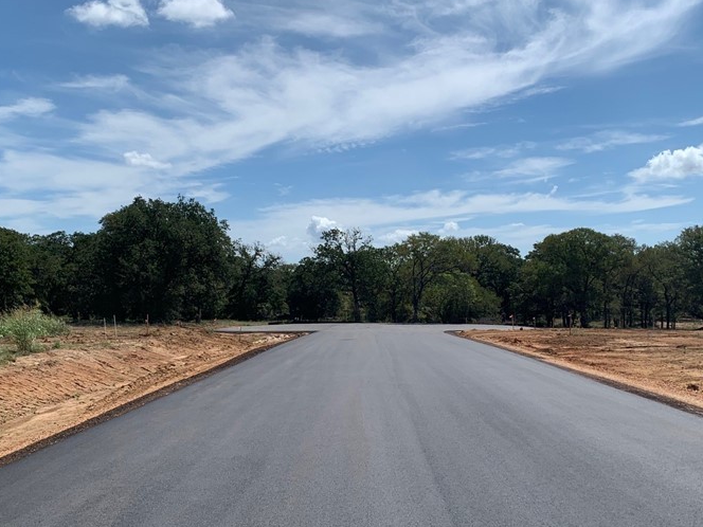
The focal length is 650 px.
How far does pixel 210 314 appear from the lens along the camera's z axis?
75.2 m

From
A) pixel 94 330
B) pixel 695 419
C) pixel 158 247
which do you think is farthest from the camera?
pixel 158 247

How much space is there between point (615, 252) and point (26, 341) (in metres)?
67.9

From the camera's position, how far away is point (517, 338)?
127 feet

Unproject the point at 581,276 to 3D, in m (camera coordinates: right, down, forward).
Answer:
(26.80, 1.53, 75.11)

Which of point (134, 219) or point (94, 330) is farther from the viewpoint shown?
point (134, 219)

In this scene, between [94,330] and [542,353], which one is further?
[94,330]

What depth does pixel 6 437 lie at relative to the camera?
33.7 ft

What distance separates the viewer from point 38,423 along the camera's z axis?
11.6 meters

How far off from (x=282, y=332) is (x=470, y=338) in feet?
51.0

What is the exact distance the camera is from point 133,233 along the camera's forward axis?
2144 inches

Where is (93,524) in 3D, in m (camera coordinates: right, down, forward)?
(-2.11, 2.14, 5.42)

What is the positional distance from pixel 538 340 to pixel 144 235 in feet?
110

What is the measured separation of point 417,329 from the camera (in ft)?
163

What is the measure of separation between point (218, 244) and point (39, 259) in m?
24.1

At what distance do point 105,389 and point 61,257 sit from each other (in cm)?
6602

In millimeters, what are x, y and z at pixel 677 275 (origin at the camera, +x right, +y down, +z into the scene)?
(37185, 1386, 73507)

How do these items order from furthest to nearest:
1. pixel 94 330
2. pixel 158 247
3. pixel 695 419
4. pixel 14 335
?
pixel 158 247
pixel 94 330
pixel 14 335
pixel 695 419

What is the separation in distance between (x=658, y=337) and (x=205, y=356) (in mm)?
26636

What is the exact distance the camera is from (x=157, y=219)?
55.1 m

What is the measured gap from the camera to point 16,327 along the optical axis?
21077 mm

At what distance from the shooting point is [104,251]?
54571 mm

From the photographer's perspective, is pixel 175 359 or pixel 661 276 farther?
pixel 661 276
